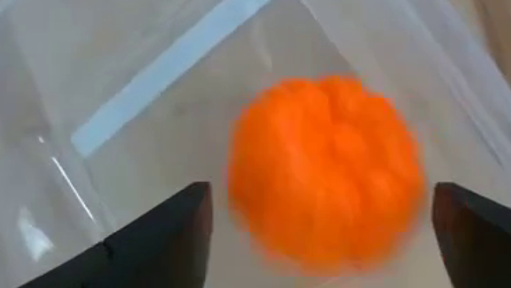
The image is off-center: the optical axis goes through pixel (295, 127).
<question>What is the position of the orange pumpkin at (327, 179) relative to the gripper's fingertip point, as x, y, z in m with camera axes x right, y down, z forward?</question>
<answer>(-0.001, -0.004, 0.016)</answer>
